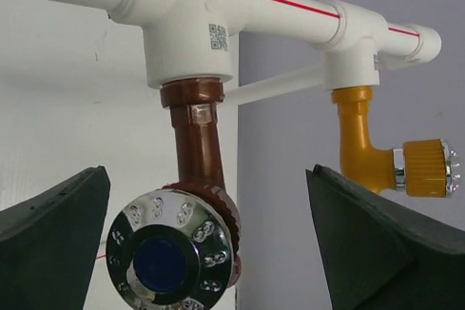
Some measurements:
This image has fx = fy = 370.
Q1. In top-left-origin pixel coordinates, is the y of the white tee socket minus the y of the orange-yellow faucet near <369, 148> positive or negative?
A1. Negative

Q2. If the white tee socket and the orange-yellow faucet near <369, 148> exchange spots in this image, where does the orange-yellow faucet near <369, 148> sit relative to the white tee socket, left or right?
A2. Left

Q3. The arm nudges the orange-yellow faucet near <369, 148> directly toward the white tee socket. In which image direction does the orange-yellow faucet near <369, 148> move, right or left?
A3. Left

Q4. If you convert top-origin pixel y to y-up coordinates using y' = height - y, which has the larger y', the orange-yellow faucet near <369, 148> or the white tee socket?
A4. The white tee socket

